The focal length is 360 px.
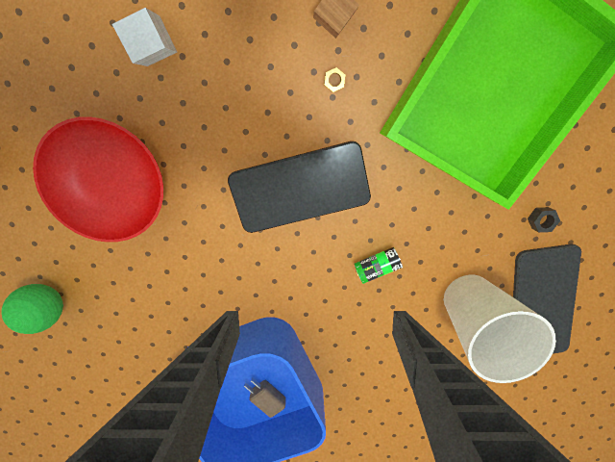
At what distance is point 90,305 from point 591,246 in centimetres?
61.5

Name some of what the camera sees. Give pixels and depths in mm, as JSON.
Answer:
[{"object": "phone", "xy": [300, 187], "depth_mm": 390}, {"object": "nut", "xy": [341, 79], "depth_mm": 351}, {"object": "cup", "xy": [503, 339], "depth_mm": 410}, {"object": "block", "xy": [334, 14], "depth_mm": 316}, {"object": "cube", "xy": [144, 38], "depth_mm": 316}, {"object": "bowl", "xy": [98, 179], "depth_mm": 388}]

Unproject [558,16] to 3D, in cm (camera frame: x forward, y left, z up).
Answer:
(34.2, -24.0, 20.4)

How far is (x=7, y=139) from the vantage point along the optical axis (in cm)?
37.6

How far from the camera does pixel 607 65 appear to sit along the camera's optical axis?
0.33m

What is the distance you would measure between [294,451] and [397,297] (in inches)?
9.11

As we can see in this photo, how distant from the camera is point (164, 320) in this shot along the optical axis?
455 millimetres

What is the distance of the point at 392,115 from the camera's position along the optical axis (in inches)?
14.37

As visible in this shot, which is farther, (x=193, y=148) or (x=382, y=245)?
(x=382, y=245)

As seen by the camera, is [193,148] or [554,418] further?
[554,418]

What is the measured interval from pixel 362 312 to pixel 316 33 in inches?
12.60

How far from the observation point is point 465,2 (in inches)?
12.50

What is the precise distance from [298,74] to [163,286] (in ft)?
0.95

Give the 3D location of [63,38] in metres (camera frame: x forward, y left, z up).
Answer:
(0.344, 0.234, 0.185)

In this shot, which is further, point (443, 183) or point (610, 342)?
point (610, 342)

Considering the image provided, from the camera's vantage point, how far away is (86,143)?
37.3 cm

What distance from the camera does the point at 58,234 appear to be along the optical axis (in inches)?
16.28

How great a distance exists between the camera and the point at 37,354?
1.545 ft
